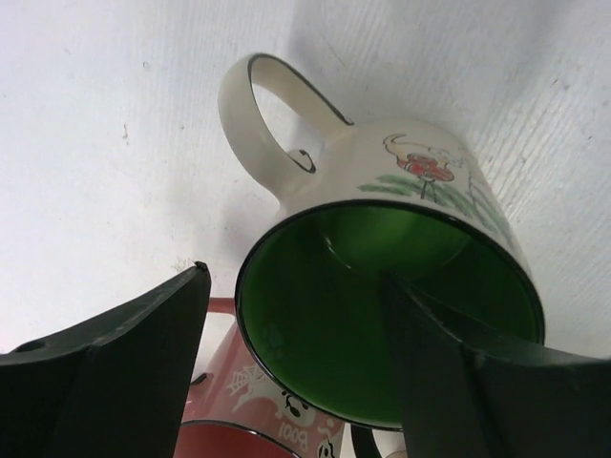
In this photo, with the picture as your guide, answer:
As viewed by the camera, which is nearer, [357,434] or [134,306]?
[134,306]

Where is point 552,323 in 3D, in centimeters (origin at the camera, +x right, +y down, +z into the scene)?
(15.4, 5.6, 23.0)

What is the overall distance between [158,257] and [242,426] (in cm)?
16.6

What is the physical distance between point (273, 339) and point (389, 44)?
0.486ft

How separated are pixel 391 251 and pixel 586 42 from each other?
0.428 ft

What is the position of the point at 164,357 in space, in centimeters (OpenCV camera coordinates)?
(-3.9, 3.5, 10.5)

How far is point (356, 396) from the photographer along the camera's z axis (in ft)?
0.517

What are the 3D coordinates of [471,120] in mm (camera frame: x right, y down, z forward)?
(84, -57, 188)

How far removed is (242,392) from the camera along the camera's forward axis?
0.173m

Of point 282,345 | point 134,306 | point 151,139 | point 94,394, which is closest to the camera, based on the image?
point 94,394

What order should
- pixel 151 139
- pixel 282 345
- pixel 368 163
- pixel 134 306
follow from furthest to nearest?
pixel 151 139, pixel 282 345, pixel 368 163, pixel 134 306

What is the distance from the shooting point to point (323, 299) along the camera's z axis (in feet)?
0.626

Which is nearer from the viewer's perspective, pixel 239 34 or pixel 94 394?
pixel 94 394

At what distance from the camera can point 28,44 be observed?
0.749 ft

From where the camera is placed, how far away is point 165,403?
10.6 centimetres

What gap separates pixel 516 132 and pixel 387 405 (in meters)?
0.144

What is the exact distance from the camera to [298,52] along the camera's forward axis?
19.3 centimetres

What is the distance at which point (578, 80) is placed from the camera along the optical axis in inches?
6.65

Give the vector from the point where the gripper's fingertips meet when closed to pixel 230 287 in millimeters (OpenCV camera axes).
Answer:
(-50, 24, 134)

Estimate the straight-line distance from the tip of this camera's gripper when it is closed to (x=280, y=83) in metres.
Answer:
0.080

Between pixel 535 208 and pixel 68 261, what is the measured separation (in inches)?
13.65

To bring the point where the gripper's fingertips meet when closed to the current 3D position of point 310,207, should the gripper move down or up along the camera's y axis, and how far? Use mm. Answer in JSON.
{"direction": "up", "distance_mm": 25}

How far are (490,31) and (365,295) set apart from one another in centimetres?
14.2

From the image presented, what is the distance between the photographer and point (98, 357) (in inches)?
2.84

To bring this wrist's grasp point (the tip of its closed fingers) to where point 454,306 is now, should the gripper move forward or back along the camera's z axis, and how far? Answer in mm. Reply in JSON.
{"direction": "forward", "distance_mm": 29}

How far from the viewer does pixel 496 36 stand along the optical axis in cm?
16.9
